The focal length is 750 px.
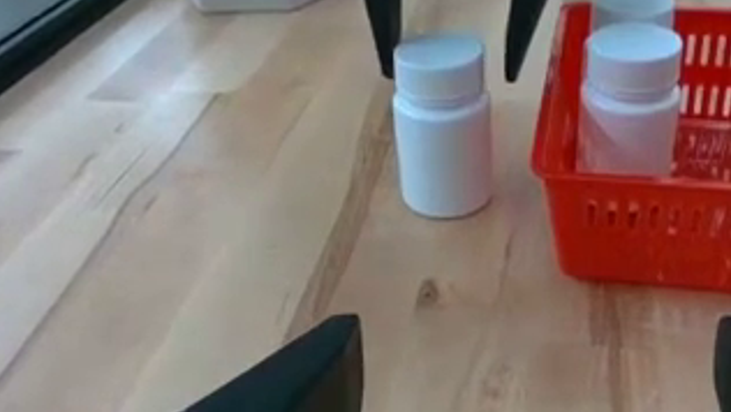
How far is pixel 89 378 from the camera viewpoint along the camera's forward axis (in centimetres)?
27.3

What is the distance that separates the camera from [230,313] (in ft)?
0.95

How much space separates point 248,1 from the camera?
0.53 metres

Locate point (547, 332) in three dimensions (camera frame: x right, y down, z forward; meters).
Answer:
(0.065, 0.045, 0.260)

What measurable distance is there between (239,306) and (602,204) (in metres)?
0.14

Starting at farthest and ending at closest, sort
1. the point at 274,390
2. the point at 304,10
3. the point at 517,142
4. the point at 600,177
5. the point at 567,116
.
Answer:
the point at 304,10 > the point at 517,142 > the point at 567,116 > the point at 600,177 > the point at 274,390

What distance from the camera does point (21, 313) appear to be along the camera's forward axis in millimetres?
305

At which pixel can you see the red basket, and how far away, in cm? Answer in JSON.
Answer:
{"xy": [711, 144], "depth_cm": 33.5}

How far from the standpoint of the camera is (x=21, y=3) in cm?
292.2

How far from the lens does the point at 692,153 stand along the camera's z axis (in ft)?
1.09

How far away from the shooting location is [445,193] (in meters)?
0.31

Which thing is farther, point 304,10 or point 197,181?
point 304,10

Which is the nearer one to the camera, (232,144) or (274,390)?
(274,390)

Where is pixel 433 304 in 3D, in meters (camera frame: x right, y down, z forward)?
(0.026, 0.037, 0.279)

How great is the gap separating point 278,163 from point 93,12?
0.26m

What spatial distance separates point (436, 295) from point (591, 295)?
58 millimetres

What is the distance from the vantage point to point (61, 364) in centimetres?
28.0

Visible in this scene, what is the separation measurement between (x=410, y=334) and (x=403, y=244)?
5.2 cm
